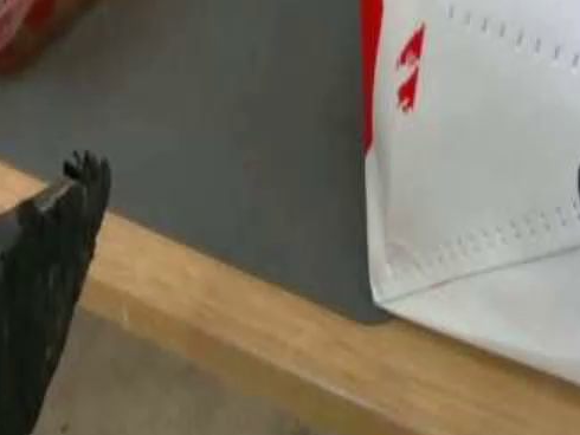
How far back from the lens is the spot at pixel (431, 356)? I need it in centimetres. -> about 21.5 cm
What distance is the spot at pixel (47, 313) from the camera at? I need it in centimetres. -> about 10.1 cm
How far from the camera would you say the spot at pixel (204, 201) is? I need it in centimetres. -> about 26.0 cm
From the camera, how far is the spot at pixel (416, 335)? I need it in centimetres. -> about 22.0 cm
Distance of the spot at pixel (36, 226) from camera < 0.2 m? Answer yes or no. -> yes
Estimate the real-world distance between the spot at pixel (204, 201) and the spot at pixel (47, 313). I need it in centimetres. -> about 16.0 cm
